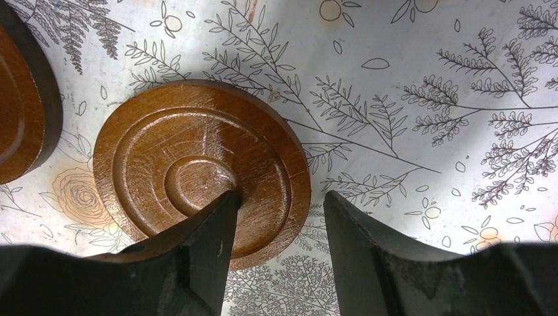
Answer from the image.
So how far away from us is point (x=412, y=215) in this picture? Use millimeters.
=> 156 mm.
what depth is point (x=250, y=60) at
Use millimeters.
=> 123 mm.
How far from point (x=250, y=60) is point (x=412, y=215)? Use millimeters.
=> 118 mm.
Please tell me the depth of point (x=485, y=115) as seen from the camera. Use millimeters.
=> 129 mm.
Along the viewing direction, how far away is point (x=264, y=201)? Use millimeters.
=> 146 mm.
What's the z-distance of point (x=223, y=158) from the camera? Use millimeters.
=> 136 mm.
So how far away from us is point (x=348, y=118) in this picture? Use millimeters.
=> 133 mm.
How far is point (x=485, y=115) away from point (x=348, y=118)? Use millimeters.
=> 62 mm.
